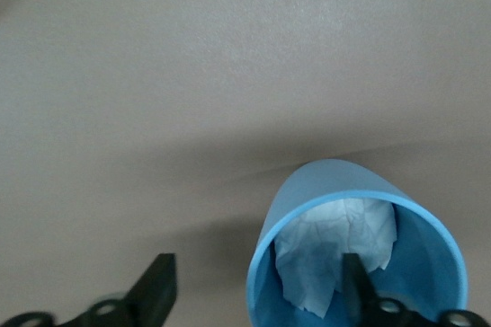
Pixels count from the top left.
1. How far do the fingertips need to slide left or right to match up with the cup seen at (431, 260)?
right 77 mm
